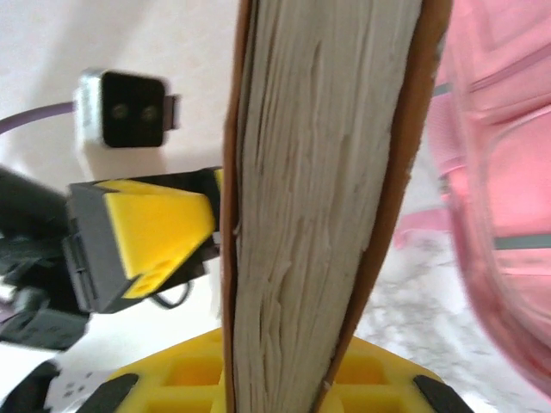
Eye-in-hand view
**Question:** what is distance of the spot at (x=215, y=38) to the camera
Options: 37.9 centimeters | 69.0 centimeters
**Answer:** 69.0 centimeters

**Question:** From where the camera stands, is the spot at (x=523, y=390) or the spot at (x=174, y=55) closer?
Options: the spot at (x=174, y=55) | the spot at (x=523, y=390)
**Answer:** the spot at (x=523, y=390)

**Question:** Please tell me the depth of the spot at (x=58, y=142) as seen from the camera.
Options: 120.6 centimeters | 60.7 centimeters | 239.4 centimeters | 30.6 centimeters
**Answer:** 60.7 centimeters

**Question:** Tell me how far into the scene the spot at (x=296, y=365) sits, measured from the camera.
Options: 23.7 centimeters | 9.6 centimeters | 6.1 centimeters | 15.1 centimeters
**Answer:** 6.1 centimeters

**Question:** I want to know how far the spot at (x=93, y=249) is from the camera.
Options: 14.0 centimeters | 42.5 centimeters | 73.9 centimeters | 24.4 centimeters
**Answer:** 14.0 centimeters

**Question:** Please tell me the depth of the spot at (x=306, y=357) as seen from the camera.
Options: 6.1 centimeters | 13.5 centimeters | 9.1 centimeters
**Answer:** 6.1 centimeters

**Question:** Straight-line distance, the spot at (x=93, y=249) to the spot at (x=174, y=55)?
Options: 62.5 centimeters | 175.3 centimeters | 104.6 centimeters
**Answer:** 62.5 centimeters

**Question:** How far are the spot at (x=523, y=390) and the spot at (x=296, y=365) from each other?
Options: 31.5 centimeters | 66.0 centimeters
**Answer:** 31.5 centimeters

